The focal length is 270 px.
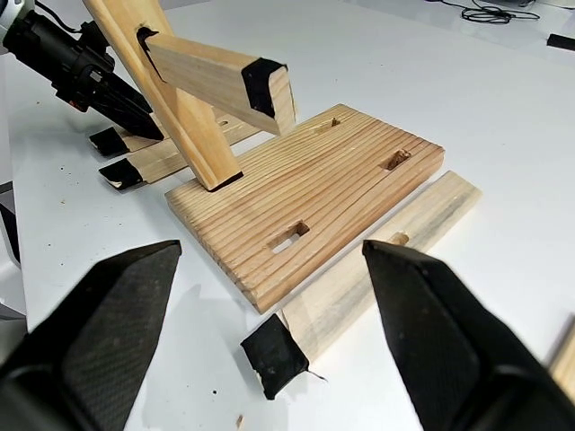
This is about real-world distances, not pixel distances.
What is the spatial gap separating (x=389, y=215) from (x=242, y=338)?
14.4 centimetres

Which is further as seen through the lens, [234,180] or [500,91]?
[500,91]

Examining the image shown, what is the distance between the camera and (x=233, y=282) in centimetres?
19.9

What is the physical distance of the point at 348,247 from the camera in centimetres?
20.3

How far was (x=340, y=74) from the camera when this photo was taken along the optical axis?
1.255ft

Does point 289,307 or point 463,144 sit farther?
point 463,144

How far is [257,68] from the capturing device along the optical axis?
97mm

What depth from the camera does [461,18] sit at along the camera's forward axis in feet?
1.567

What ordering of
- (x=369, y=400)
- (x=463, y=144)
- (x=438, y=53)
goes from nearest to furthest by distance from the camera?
1. (x=369, y=400)
2. (x=463, y=144)
3. (x=438, y=53)

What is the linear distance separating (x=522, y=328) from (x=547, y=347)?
0.015 metres

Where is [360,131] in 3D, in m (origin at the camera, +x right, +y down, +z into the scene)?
(0.074, -0.094, 0.258)

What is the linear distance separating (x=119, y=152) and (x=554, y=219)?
40.4 cm

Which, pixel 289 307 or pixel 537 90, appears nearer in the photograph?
pixel 289 307

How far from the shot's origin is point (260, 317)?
181mm

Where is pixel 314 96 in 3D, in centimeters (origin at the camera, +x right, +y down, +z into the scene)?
(4.2, -17.3, 35.1)

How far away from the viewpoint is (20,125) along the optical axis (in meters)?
0.357

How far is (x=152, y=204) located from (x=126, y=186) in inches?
1.25

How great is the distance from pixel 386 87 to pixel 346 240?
25.8 cm

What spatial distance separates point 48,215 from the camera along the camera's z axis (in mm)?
251

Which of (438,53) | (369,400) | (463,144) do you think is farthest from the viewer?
(438,53)

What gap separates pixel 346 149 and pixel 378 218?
0.072 m

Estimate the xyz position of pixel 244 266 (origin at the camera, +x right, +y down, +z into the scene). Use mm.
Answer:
(-25, 23, 180)

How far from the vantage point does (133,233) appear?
0.764 feet
